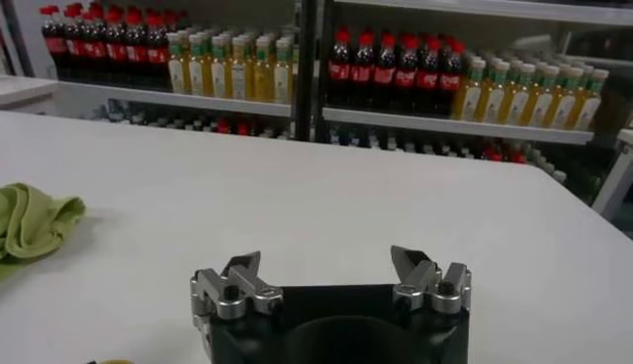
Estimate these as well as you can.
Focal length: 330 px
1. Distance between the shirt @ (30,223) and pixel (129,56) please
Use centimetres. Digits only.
96.6
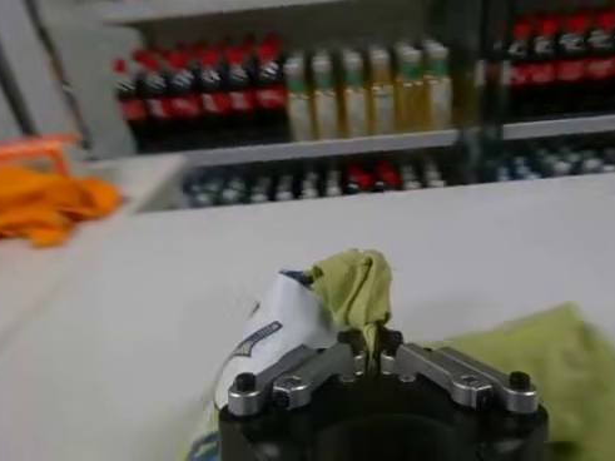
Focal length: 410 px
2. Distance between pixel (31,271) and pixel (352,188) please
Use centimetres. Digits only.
79.5
